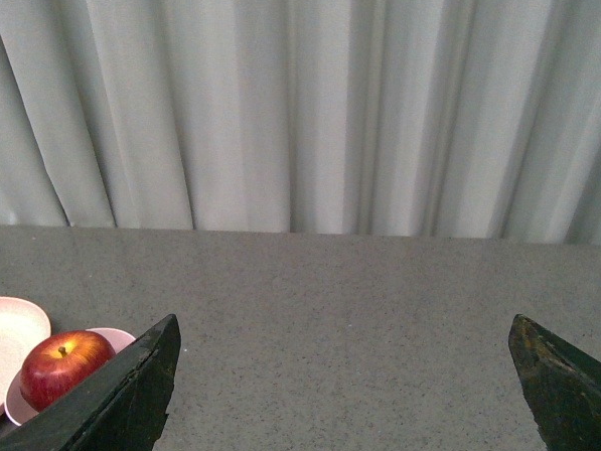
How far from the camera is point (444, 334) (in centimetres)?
49.2

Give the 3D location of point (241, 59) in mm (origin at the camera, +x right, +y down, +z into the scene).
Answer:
(-84, -234, 570)

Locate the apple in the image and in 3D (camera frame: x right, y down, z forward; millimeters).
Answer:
[62,367], at (-206, 124, 344)

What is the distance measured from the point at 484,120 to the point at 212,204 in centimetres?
46.9

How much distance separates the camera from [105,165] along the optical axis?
686 millimetres

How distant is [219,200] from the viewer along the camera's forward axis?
2.308 ft

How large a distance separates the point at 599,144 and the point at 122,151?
747 mm

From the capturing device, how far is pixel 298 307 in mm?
539

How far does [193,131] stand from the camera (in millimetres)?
646

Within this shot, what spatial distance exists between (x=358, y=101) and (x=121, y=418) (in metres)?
0.604

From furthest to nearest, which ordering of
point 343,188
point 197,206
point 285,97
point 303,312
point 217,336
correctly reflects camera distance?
point 197,206, point 343,188, point 285,97, point 303,312, point 217,336

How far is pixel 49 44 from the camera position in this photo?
570mm

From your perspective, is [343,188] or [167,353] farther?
[343,188]

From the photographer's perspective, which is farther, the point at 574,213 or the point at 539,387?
the point at 574,213

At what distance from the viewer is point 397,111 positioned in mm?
633

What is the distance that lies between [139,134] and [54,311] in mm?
283

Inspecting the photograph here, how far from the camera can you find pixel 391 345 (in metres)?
0.476

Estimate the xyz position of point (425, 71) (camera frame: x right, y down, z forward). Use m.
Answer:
(0.182, -0.224, 0.585)
